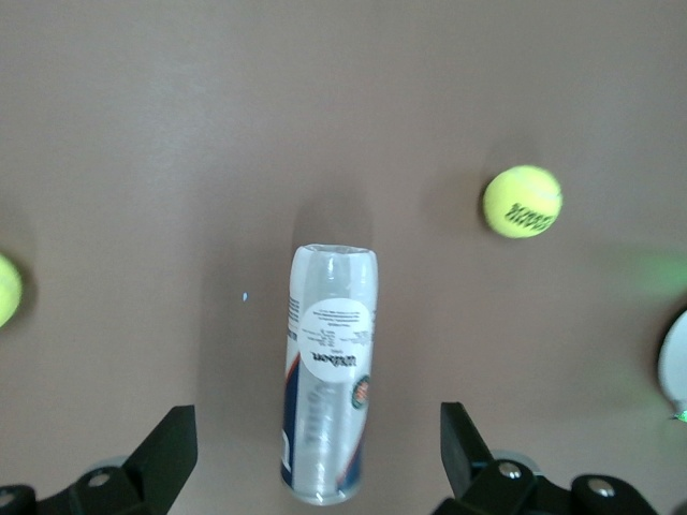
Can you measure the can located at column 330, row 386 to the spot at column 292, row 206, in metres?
0.160 m
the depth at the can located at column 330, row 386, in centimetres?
33.8 cm
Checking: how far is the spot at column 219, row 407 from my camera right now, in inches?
15.2 in
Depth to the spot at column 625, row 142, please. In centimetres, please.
46.3 cm
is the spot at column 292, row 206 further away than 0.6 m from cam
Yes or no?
no
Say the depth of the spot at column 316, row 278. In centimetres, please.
33.1 cm
